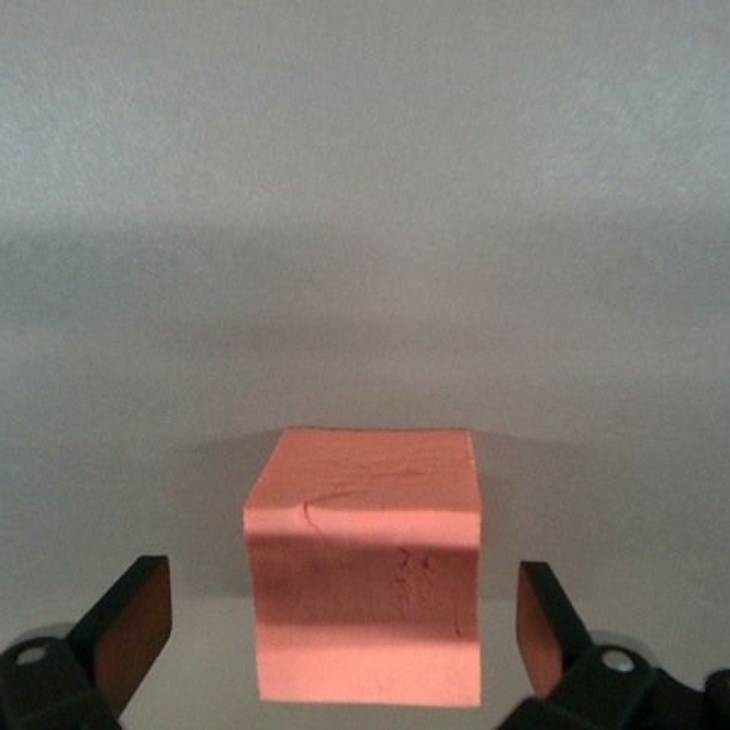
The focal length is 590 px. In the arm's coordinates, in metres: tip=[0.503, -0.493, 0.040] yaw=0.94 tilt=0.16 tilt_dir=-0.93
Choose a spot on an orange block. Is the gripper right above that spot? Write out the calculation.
Orange block: pixel (364, 586)
Spot straight below the gripper: (344, 594)
Offset right in the picture ≈ 0.006 m
Offset up in the picture ≈ 0.012 m
Picture right, in the arm's axes = (cos(yaw), sin(yaw)) = (cos(0.94), sin(0.94)) = (0.590, 0.808)
Picture up, in the arm's axes = (-sin(yaw), cos(yaw)) = (-0.808, 0.590)
Move = offset right × picture right + offset up × picture up = 0.006 × (0.590, 0.808) + 0.012 × (-0.808, 0.590) = (-0.006, 0.012) m
Target = tip + move = (0.503, -0.493) + (-0.006, 0.012) = (0.497, -0.481) m
Distance to move = √((-0.006)² + 0.012²) = 0.013 m
Lined up (within 0.02 m)? 0.013 < 0.02, so yes
